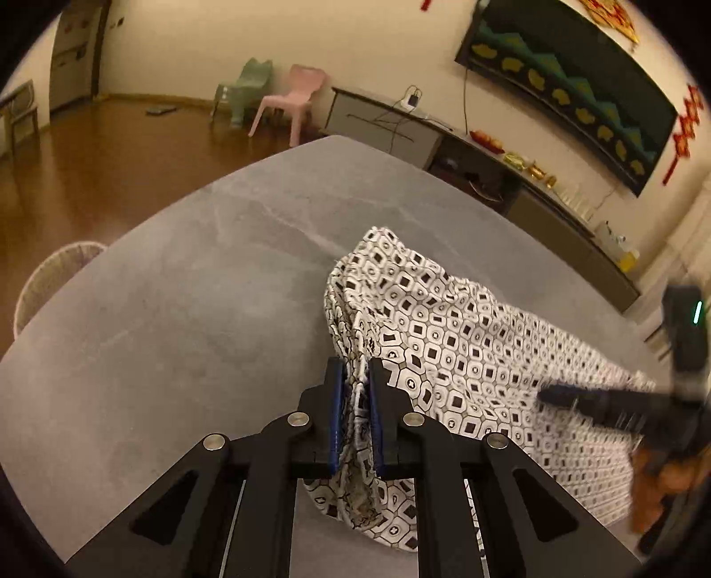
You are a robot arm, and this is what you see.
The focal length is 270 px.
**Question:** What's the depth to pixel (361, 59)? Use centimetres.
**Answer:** 134.1 centimetres

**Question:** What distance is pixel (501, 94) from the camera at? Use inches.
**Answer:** 45.4 inches

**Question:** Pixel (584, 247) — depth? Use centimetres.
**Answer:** 118.9 centimetres

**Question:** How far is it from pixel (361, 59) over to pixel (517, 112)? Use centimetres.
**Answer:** 106.4 centimetres

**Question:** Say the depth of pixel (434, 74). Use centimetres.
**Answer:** 125.0 centimetres

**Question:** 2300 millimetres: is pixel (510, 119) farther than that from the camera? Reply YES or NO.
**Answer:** NO

